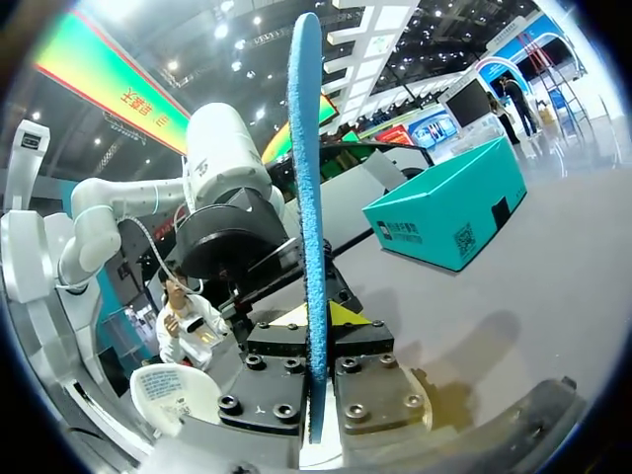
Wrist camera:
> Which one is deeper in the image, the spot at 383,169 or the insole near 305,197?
The spot at 383,169
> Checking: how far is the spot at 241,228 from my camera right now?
Approximately 13.8 cm
